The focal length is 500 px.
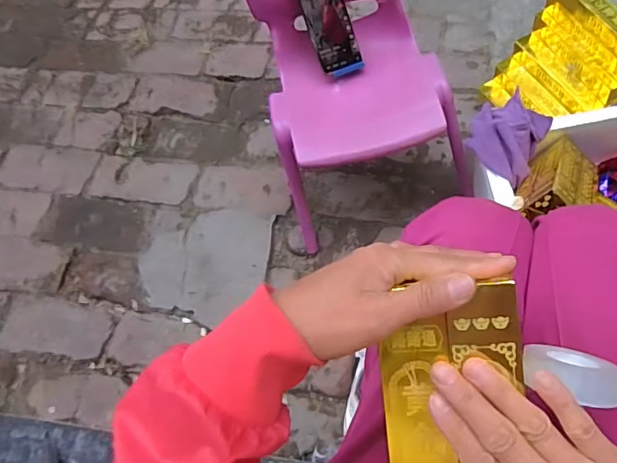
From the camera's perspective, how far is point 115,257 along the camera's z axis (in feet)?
3.68

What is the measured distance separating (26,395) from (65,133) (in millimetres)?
580

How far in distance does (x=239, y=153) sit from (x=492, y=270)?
913mm

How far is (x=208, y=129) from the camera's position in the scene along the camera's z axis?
1.21 metres

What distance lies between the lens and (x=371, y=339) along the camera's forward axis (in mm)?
285

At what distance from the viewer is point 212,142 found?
119.3 centimetres

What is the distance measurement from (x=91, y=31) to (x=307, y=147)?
0.89m

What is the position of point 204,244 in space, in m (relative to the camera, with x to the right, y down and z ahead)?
(-0.197, 0.022, 1.075)

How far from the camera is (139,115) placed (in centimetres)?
124.3

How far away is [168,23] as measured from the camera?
1.34 meters

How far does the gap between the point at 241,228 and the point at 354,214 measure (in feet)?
0.76

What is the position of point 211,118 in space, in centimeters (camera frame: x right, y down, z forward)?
(-21.3, -26.6, 121.5)

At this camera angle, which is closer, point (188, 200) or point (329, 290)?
point (329, 290)

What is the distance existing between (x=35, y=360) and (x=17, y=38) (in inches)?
33.30

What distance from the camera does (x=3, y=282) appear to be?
114.6 cm

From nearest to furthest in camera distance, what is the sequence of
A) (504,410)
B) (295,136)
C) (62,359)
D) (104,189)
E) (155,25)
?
1. (504,410)
2. (295,136)
3. (62,359)
4. (104,189)
5. (155,25)

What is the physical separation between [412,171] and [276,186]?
0.29m

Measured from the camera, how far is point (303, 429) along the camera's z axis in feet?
2.88

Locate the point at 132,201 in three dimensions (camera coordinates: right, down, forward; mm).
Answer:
(-363, -70, 1165)

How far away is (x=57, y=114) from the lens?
131.3 centimetres

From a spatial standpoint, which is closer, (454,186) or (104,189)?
(454,186)

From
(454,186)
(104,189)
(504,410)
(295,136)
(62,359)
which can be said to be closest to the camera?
(504,410)

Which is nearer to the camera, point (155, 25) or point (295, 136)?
point (295, 136)
